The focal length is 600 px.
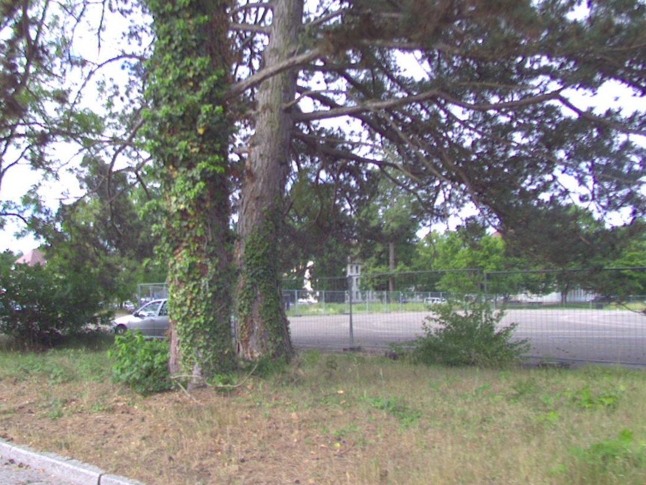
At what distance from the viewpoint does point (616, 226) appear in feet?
33.8

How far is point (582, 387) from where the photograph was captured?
821cm

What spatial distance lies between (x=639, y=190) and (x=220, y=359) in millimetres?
6806

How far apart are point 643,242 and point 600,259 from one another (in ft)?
7.14

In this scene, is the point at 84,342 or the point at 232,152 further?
the point at 84,342

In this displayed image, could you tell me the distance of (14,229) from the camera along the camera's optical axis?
16628 mm

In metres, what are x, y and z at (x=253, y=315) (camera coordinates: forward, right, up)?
(9.15, -1.09, -1.09)

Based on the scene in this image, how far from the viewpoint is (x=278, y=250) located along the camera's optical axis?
9.74 metres

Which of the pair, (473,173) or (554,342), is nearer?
(473,173)

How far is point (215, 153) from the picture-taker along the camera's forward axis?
7.45m

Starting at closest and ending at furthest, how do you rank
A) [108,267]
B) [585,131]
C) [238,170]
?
[238,170]
[585,131]
[108,267]

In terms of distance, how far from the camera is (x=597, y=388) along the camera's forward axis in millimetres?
8183

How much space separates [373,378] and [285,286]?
6.48ft

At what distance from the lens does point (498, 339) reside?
11873 mm

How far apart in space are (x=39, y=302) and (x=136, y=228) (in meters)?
2.84

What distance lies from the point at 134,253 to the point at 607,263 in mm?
10442

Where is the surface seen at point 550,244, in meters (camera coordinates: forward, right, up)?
(11.01, 3.91, -0.05)

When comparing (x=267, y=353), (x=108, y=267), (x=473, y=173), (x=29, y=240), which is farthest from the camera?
(x=29, y=240)

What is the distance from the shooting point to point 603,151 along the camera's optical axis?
957 centimetres

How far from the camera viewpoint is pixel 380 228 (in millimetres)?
17092

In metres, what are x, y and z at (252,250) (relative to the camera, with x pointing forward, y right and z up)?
(9.49, -1.14, -0.13)

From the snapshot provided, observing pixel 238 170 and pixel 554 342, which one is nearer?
pixel 238 170

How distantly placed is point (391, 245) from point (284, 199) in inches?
278
